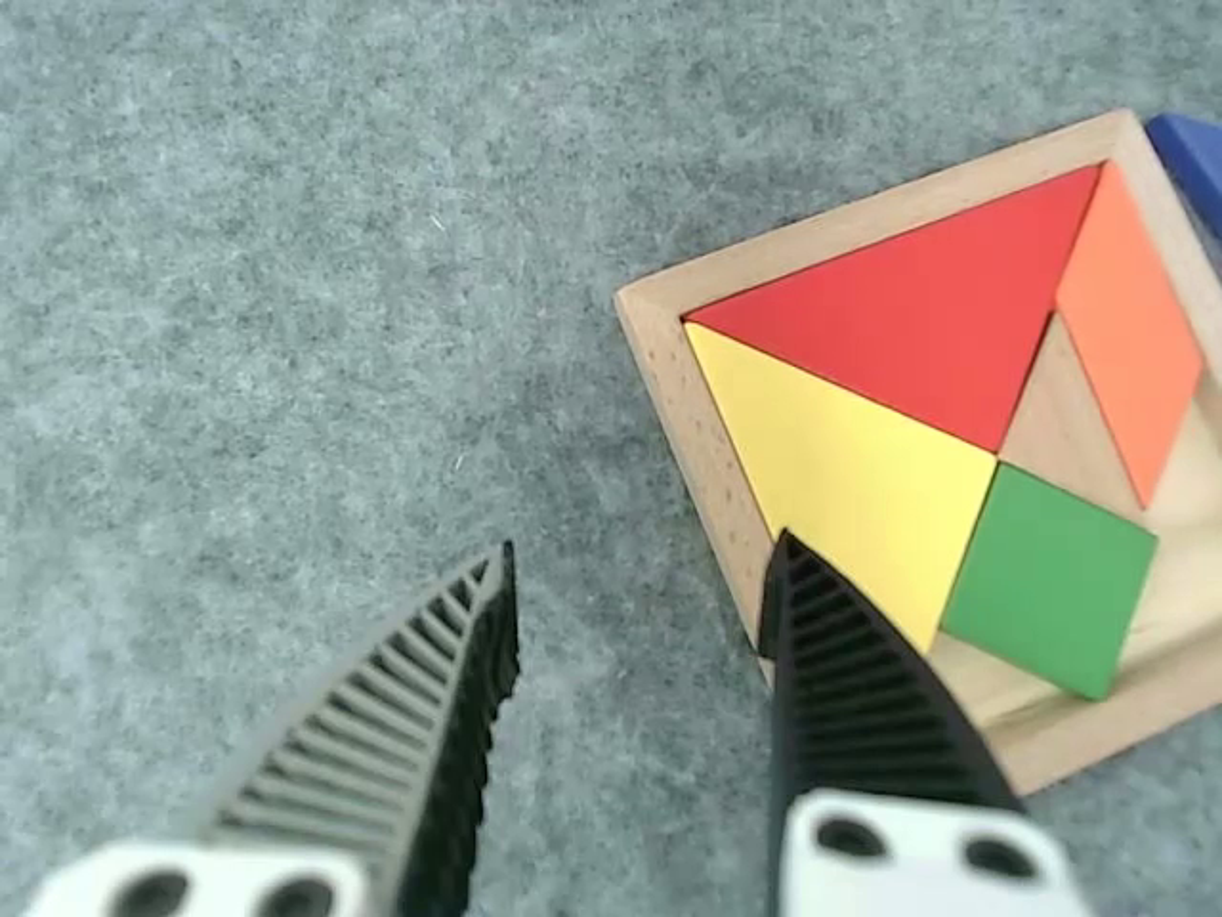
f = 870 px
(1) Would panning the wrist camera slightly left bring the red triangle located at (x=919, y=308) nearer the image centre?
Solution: no
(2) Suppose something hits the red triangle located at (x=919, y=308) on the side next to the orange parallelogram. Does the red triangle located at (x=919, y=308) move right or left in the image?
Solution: left
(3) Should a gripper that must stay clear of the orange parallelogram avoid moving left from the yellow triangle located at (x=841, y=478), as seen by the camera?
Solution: no
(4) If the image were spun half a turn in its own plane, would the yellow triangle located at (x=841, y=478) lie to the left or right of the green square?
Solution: right
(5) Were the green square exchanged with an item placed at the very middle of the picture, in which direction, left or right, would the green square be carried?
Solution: left
